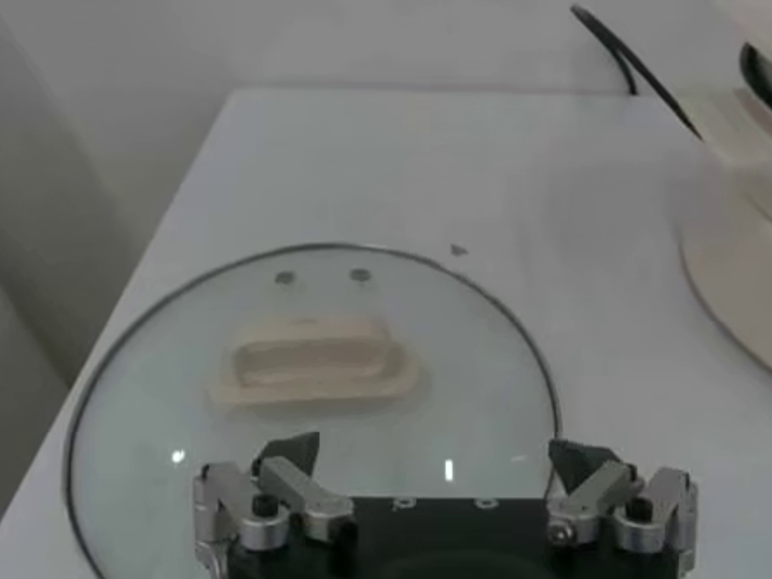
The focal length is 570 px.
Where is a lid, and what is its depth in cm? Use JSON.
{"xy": [335, 339], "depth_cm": 30.8}
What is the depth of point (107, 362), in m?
0.36
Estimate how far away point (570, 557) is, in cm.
14.0
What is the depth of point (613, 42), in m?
0.51
